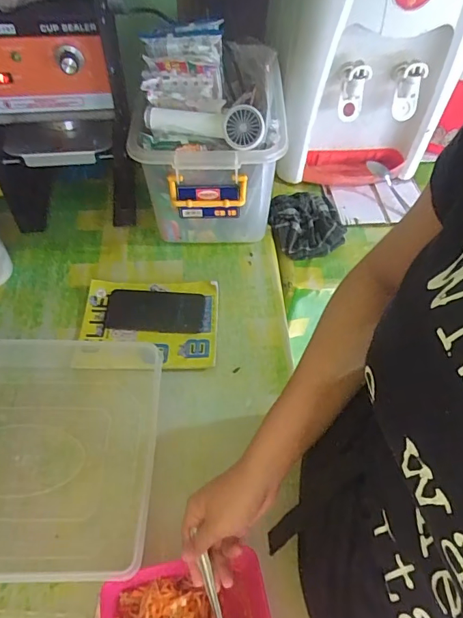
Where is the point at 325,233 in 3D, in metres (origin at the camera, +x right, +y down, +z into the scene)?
(0.172, -0.139, 0.831)

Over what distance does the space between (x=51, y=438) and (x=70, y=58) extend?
19.84 inches

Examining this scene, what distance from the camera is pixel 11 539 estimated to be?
52.7 cm

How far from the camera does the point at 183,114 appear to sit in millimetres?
653

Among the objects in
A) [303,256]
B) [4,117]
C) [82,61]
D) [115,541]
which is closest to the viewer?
[115,541]

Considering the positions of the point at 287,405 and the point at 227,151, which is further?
the point at 227,151

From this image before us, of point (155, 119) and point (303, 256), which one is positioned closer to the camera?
point (155, 119)

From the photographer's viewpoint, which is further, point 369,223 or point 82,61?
point 369,223

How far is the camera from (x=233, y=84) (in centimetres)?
86.8

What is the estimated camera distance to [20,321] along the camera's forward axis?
73.0 cm

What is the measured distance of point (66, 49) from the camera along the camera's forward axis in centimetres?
59.8

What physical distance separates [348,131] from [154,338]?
0.584m

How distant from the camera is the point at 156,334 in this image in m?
0.706

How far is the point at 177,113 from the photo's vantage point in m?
0.655

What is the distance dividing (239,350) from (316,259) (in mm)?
258

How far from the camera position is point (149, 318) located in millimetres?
720

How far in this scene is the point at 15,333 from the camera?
72.3cm

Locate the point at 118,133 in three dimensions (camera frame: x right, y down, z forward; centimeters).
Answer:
(-19.1, -29.7, 76.6)

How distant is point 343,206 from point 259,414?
498 millimetres

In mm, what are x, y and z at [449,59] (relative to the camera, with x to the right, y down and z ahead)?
(379, -433, 787)

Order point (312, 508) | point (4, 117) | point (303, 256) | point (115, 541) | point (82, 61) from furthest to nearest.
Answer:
point (303, 256), point (4, 117), point (82, 61), point (115, 541), point (312, 508)

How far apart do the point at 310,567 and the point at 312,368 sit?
0.175m

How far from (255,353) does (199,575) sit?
1.048ft
